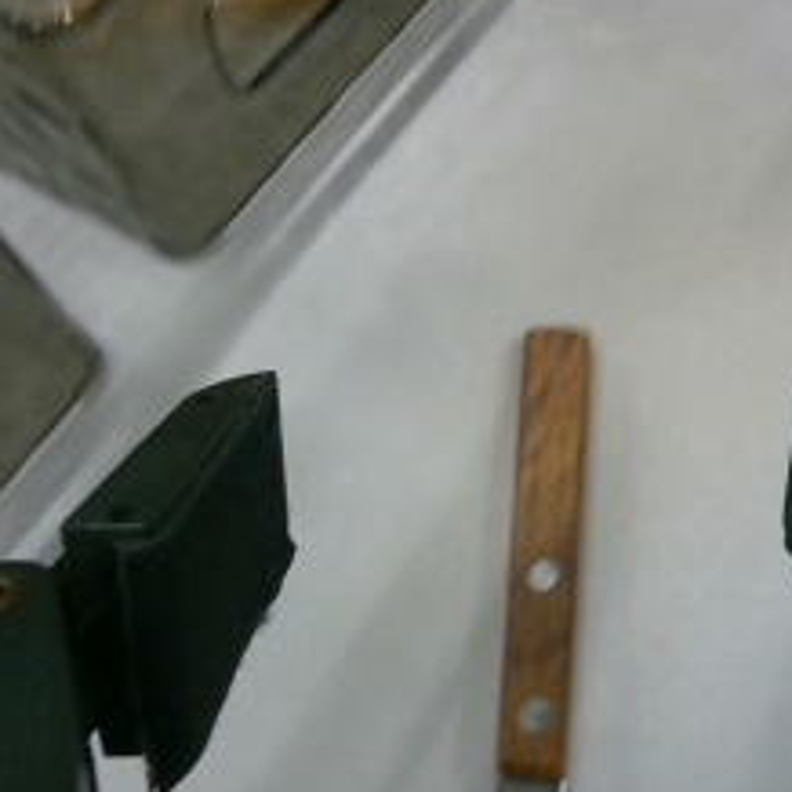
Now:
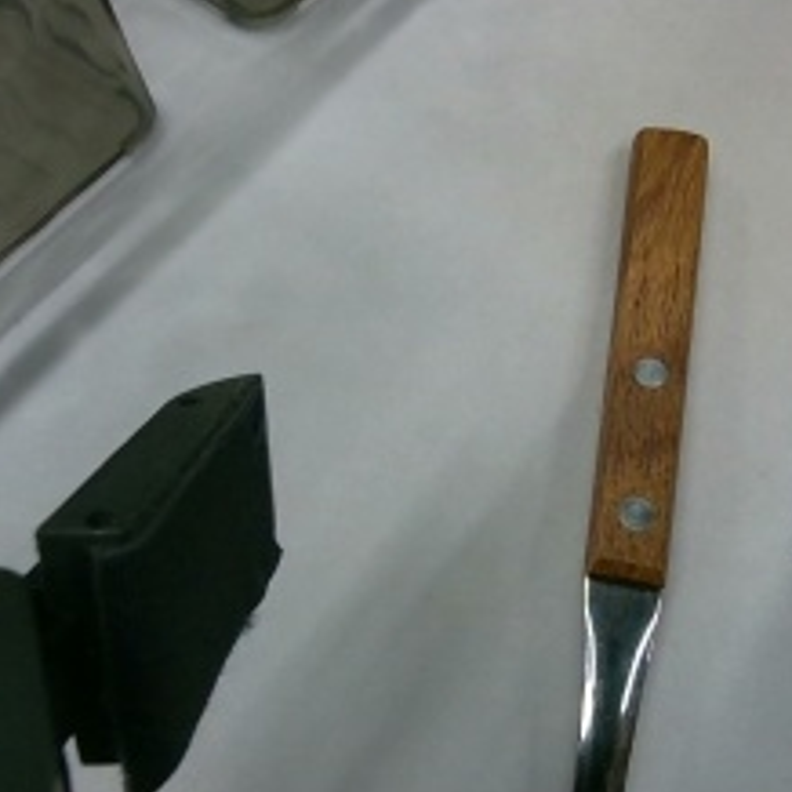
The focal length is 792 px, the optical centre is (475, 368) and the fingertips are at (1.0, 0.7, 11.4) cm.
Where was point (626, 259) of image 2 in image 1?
[520, 462]
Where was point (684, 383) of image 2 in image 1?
[575, 576]
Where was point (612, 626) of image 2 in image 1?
out of view
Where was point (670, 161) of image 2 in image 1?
[554, 361]
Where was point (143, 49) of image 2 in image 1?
[87, 293]
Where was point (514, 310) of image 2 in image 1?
[427, 513]
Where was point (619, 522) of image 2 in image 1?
[519, 725]
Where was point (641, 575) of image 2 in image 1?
[539, 769]
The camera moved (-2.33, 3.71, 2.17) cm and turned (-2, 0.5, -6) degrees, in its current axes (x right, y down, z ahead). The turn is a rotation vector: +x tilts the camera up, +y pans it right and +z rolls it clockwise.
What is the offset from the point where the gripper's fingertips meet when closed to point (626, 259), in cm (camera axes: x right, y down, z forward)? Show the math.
In image 1: (520, 462)
Lens distortion: small
Corrected for the turn = (520, 462) rotated by (2, -0.5, 6) degrees = (504, 438)
Shift in y = 438 - 259 = 179 px
Pixels from centre = 438 - 368 = 70 px
Depth = (focal length * move down - pixels from centre * move ahead) / shift = (792 * 3.71 - 70 * 2.17) / 179 = (2938.32 - 151.9) / 179 = 2786.42 / 179 = 15.6 cm
Right of the camera = (x - centre x) * depth / focal length = (626 - 475) * 15.6 / 792 = 3.0 cm
Down from the camera = (y - centre y) * depth / focal length = (259 - 368) * 15.6 / 792 = -2.1 cm
From the fingertips = (right, down, depth) - fingertips = (3.0, -2.1, 15.6) - (1.0, 0.7, 11.4) = (2.0, -2.8, 4.2) cm
Between the fingers? no
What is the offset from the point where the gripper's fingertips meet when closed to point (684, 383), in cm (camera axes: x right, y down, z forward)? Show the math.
In image 1: (575, 576)
Lens distortion: small
Corrected for the turn = (575, 576) rotated by (2, -0.5, 6) degrees = (547, 555)
Shift in y = 555 - 383 = 172 px
Pixels from centre = 555 - 368 = 187 px
Depth = (focal length * move down - pixels from centre * move ahead) / shift = (792 * 3.71 - 187 * 2.17) / 172 = (2938.32 - 405.79) / 172 = 2532.53 / 172 = 14.7 cm
Right of the camera = (x - centre x) * depth / focal length = (684 - 475) * 14.7 / 792 = 3.9 cm
Down from the camera = (y - centre y) * depth / focal length = (383 - 368) * 14.7 / 792 = 0.3 cm
From the fingertips = (right, down, depth) - fingertips = (3.9, 0.3, 14.7) - (1.0, 0.7, 11.4) = (2.9, -0.4, 3.3) cm
Between the fingers? no
